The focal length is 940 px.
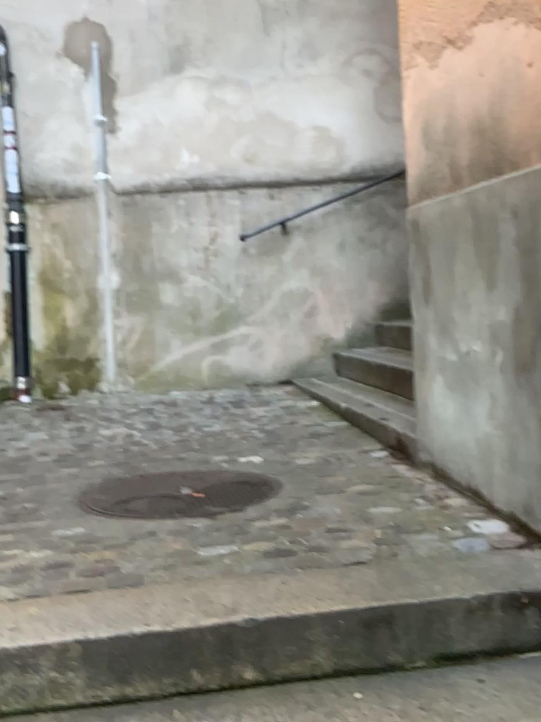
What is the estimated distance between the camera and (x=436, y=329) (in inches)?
127

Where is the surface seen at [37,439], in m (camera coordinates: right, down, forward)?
(-1.09, 0.36, 4.41)

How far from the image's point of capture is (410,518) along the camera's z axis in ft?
9.20

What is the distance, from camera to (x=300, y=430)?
4207mm

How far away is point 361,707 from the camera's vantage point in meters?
2.01

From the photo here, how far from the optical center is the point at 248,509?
9.79ft

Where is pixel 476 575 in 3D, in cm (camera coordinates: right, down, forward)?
(50, 52, 235)

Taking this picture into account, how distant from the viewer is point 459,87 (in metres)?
2.91

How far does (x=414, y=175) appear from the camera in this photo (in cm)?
328

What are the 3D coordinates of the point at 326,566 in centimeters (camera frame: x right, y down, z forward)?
(14, 52, 243)

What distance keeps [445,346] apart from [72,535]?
53.2 inches

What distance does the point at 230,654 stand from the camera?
2.16 meters

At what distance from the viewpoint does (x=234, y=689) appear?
6.98 feet

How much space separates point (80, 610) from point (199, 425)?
231 centimetres
